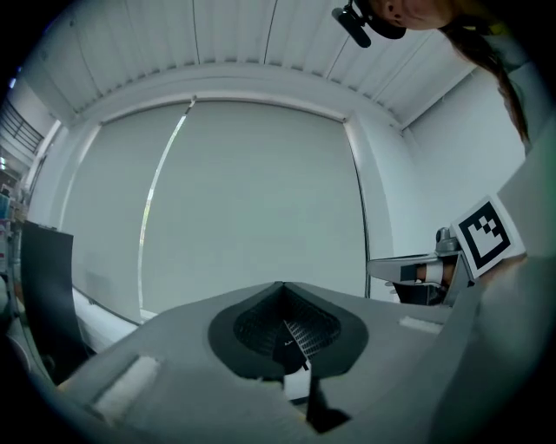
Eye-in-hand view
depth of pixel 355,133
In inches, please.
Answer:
About 46.2 in.
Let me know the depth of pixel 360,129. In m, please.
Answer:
About 1.107 m.
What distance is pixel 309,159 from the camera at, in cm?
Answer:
About 106.2 cm.
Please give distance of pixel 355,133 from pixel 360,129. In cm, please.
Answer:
About 6.9 cm.
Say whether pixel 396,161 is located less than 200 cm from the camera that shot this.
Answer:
Yes.
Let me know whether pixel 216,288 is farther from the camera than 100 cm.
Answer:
No.
